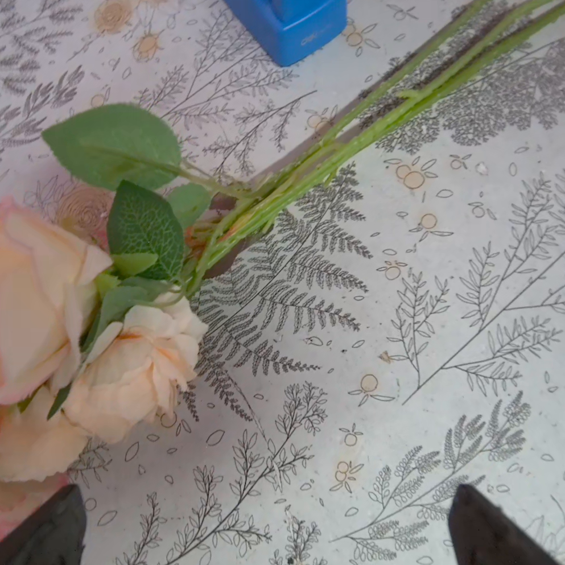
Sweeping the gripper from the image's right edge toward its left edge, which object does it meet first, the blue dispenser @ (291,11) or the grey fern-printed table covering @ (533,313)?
The grey fern-printed table covering
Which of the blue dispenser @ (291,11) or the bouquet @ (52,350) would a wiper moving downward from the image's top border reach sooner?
The blue dispenser
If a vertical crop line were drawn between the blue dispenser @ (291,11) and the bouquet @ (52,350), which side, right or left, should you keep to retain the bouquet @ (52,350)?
Left
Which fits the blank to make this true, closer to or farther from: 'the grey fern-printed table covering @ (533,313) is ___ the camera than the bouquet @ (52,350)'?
Farther from
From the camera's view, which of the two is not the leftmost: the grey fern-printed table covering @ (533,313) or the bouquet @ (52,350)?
The grey fern-printed table covering
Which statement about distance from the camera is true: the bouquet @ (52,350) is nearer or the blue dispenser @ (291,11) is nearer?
The bouquet is nearer
